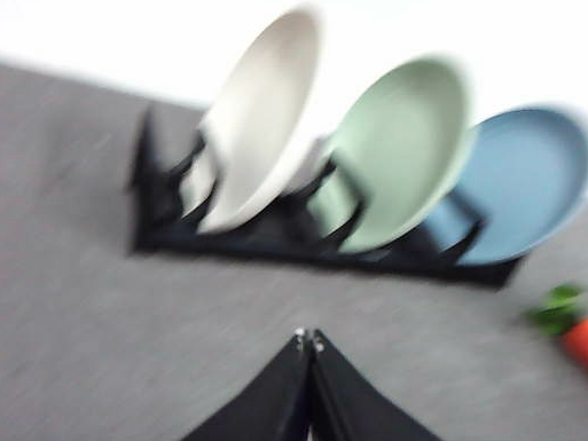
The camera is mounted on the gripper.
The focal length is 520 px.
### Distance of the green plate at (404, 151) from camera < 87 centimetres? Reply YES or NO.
YES

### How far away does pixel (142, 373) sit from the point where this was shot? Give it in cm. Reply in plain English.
From the lens, pixel (142, 373) is about 32.1 centimetres away.

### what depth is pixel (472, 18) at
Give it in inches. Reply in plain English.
The distance between the lens and pixel (472, 18) is 32.9 inches.

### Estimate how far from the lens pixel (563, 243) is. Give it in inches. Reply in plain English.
From the lens, pixel (563, 243) is about 29.4 inches away.

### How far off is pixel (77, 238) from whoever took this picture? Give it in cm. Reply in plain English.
From the viewpoint of this photo, pixel (77, 238) is 41.7 centimetres away.

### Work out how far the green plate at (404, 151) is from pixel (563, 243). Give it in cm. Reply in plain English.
The green plate at (404, 151) and pixel (563, 243) sit about 37.6 centimetres from each other.

